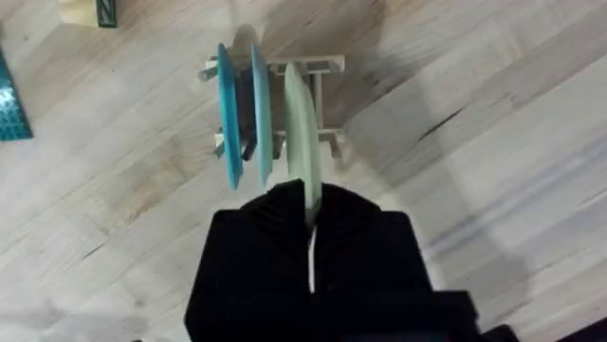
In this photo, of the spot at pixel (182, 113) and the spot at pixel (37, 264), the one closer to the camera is the spot at pixel (182, 113).
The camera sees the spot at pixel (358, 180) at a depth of 368 mm.
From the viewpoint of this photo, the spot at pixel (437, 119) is 347 mm away.
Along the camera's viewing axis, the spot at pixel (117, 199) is 373 mm out.
